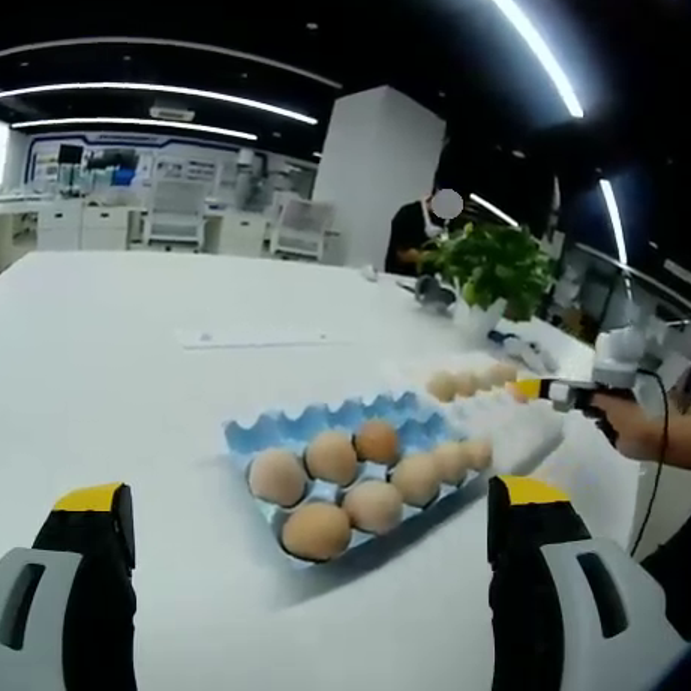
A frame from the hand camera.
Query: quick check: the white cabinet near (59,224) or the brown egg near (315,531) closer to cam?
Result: the brown egg
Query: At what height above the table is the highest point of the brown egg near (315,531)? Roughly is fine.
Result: 0.05 m
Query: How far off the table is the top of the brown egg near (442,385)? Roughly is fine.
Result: 0.05 m
